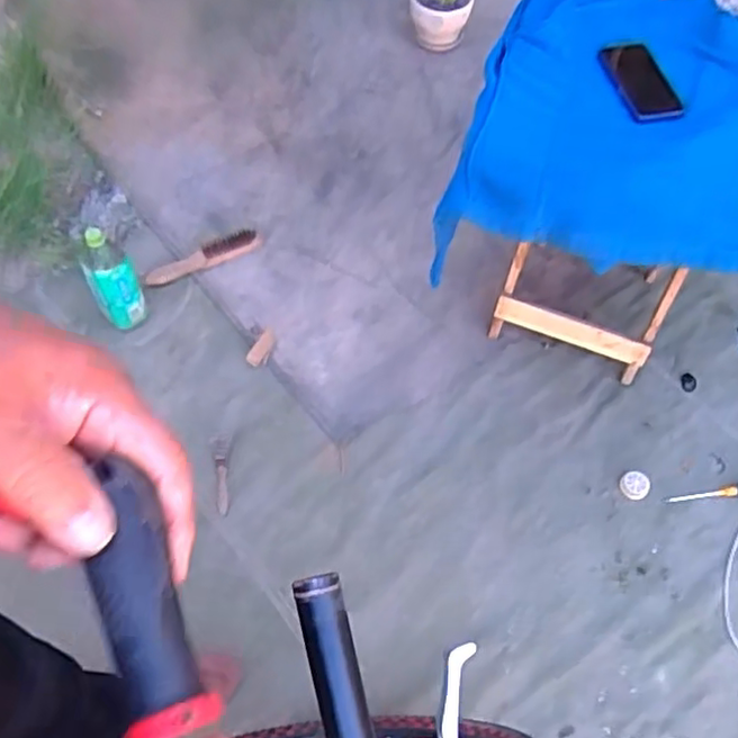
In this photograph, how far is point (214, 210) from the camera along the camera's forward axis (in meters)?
1.65

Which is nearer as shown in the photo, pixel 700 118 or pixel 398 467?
pixel 700 118

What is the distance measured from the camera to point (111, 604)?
0.25m

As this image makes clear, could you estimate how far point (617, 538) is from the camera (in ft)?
4.01

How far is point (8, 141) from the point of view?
1824 millimetres

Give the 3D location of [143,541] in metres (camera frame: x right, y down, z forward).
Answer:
(-0.084, 0.064, 0.261)

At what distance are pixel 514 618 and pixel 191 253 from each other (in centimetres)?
101.7

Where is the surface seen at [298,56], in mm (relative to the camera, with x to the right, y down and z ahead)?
(-175, -774, 1931)

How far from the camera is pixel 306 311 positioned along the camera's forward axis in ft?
4.95

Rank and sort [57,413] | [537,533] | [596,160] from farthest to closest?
1. [537,533]
2. [596,160]
3. [57,413]

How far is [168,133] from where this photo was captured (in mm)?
1816

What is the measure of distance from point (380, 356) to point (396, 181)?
536 millimetres

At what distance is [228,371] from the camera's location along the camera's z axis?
4.785ft

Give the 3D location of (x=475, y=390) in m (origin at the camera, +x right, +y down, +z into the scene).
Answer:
(0.206, 0.046, 1.386)

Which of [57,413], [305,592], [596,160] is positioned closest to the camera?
[57,413]

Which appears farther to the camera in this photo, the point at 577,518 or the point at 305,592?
the point at 577,518

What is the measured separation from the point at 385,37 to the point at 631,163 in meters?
1.16

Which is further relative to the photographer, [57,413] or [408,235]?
[408,235]

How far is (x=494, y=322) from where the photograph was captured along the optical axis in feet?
4.69

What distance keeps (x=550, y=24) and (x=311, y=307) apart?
660 mm

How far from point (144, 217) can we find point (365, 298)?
1.905 ft

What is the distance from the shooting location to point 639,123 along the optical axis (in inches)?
41.76

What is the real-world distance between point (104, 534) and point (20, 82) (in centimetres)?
188.2
